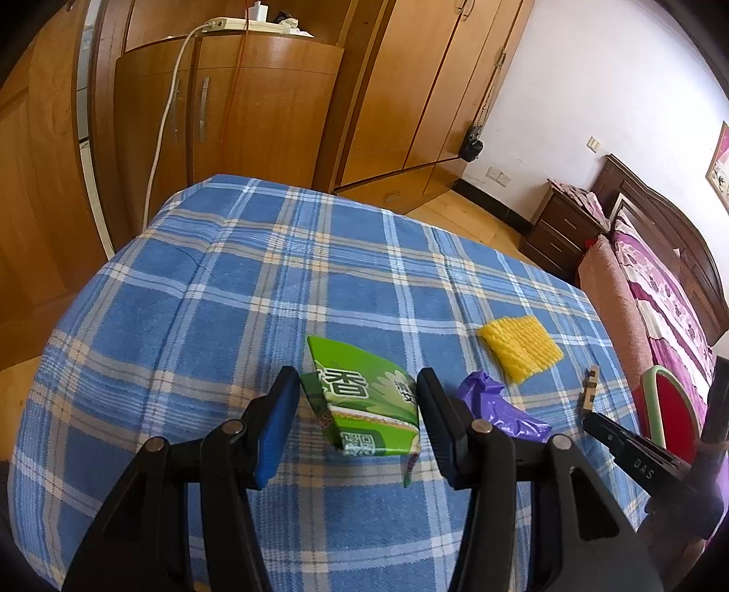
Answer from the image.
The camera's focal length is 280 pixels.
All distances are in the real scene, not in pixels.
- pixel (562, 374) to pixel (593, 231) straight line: 68.1 inches.
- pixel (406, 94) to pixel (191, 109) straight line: 23.9 inches.
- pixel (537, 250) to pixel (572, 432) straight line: 70.1 inches.
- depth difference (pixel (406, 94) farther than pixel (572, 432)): 20.0 inches.
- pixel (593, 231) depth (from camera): 49.9 inches.
